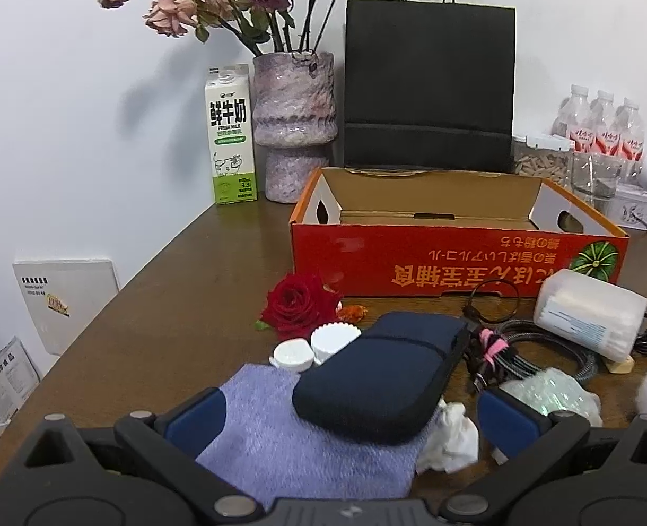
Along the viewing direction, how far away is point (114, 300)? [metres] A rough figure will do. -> The camera is 0.38 m from point (114, 300).
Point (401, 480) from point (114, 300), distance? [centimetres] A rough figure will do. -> Close to 34 cm.
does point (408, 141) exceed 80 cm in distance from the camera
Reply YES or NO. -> NO
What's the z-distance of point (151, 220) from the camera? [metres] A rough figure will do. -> Its depth is about 0.80 m.
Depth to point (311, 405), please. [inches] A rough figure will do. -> The camera is 7 in from point (311, 405).
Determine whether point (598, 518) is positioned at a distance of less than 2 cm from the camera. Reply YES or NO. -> NO
